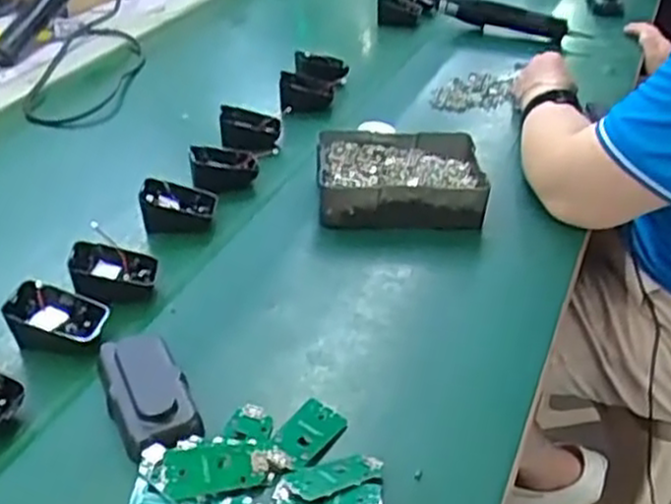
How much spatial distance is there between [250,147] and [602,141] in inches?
14.72

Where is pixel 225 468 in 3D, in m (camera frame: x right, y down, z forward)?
(-0.069, 0.136, 0.480)

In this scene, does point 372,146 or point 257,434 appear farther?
point 372,146

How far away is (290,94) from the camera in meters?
0.959

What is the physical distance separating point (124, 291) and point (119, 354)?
3.93 inches

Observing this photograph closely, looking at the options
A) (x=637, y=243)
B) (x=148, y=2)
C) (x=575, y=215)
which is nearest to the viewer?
(x=575, y=215)

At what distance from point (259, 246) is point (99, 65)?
61.9cm

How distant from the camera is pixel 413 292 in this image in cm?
65.9

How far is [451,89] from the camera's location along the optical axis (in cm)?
99.0

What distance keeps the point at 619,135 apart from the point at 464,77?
0.369m

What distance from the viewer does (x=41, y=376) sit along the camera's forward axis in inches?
22.97

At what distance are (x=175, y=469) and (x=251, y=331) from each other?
161mm

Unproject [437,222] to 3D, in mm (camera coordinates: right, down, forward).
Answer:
(98, -28, 734)

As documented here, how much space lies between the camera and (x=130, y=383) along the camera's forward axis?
0.517 meters

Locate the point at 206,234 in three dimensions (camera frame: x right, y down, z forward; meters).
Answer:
(-0.121, -0.016, 0.722)

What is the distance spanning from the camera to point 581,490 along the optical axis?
111.0 cm

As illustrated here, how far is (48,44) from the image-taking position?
113.7 cm

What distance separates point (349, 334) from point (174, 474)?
19.2cm

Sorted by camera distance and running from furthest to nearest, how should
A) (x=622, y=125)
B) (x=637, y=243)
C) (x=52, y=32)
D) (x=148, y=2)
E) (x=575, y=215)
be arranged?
(x=148, y=2)
(x=52, y=32)
(x=637, y=243)
(x=575, y=215)
(x=622, y=125)

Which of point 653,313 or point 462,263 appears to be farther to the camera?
point 653,313

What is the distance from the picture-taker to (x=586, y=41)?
1.195 m

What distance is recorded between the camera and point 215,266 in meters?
0.683

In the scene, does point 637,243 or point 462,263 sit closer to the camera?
point 462,263
